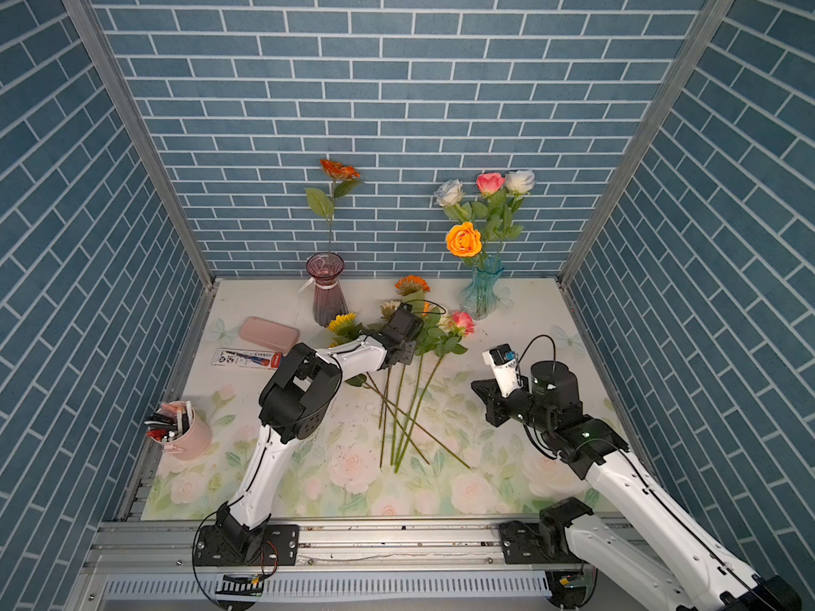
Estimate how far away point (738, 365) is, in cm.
68.2
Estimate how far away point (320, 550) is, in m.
0.756
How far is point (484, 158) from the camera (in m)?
0.951
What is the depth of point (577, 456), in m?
0.553
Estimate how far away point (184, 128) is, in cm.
89.8
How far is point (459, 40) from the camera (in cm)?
75.6
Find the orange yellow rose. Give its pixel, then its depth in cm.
(462, 240), 82.7 cm
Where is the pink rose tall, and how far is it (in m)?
(494, 213), 0.970 m
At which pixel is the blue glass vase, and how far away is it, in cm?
(479, 298), 108.3 cm
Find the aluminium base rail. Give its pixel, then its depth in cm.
(343, 566), 73.3 cm
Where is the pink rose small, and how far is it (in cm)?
(462, 324), 106.6 cm
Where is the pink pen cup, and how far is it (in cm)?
(186, 432), 78.9 cm
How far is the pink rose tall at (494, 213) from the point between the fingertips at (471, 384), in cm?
45.7
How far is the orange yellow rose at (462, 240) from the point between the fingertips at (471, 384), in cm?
31.5
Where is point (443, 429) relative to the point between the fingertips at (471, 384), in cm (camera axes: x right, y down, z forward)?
-3.8, 13.4, 11.9
